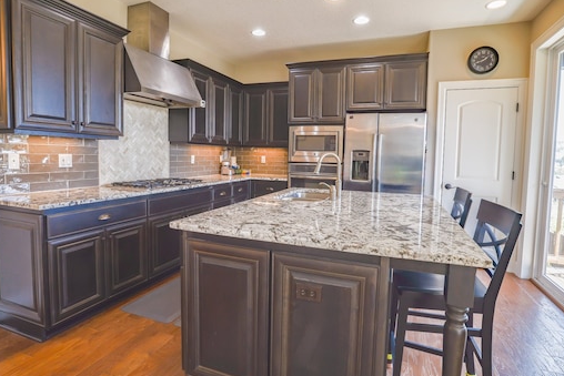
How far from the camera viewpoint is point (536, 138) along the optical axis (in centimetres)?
312

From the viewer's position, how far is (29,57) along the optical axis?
2044 millimetres

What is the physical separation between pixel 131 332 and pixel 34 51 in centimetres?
199

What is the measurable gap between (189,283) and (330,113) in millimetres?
3051

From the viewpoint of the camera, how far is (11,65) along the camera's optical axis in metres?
2.00

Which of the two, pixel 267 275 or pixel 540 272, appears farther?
pixel 540 272

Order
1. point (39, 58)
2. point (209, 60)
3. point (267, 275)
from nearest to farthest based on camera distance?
point (267, 275), point (39, 58), point (209, 60)

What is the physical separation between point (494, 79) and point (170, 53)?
12.2 feet

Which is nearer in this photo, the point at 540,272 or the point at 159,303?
the point at 159,303

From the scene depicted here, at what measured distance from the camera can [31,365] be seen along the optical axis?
186 centimetres

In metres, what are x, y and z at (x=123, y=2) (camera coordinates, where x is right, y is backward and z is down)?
(-1.53, -3.01, -1.81)

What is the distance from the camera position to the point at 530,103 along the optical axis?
10.4ft

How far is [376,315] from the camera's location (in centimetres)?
119

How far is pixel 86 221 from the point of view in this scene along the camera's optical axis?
2.20 metres

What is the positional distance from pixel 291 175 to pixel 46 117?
2673 mm

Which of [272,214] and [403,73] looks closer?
[272,214]

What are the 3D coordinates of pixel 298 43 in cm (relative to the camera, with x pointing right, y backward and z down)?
(22, -413, -194)

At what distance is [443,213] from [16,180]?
294 centimetres

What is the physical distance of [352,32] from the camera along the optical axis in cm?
369

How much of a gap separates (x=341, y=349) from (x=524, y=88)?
3.52 m

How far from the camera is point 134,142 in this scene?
3301mm

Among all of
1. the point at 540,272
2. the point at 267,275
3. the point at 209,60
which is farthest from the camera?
the point at 209,60

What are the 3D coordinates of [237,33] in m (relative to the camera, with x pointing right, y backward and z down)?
(-0.54, -3.76, -1.89)
